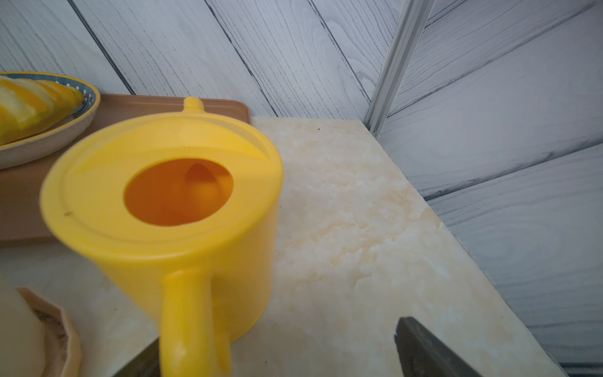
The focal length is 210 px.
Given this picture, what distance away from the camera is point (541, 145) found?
0.233 metres

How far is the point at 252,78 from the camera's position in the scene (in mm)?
352

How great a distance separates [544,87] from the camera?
0.769ft

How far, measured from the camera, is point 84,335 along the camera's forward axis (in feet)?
0.462

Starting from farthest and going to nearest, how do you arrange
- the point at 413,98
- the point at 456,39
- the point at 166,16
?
the point at 413,98
the point at 456,39
the point at 166,16

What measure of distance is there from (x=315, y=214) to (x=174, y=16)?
316 millimetres

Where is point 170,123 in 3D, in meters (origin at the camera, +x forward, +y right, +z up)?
(0.106, -0.064, 0.036)

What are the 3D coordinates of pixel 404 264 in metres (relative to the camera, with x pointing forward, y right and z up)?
(0.216, 0.109, -0.060)

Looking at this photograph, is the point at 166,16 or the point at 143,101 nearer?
the point at 166,16

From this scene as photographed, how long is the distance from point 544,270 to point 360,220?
19.3 cm

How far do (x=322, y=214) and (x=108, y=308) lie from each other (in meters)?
0.199

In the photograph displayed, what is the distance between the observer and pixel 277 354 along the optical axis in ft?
0.489

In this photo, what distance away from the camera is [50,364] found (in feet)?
0.412

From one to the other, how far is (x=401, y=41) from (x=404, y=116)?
4.58 inches

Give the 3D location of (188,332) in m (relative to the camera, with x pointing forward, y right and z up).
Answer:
(0.054, -0.028, -0.031)

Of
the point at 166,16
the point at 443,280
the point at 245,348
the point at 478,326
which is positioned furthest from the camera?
the point at 166,16

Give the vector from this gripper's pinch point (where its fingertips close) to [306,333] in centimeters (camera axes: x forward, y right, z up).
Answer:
(6.5, 0.7, -4.3)

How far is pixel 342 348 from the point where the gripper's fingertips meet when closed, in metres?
0.087

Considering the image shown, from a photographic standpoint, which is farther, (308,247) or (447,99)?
(447,99)

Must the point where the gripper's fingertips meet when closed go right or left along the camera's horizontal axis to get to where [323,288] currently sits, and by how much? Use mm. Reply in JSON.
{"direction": "right", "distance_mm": 23}

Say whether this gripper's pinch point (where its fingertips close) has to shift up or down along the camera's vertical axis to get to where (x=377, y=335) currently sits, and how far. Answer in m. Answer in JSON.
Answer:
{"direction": "down", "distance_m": 0.048}

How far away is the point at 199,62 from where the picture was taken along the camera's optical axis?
32.5 cm

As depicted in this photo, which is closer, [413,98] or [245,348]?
[245,348]

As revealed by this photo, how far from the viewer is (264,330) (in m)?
0.157

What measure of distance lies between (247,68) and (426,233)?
0.344 m

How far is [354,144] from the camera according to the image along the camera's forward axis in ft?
1.209

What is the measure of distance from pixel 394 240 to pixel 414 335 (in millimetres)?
169
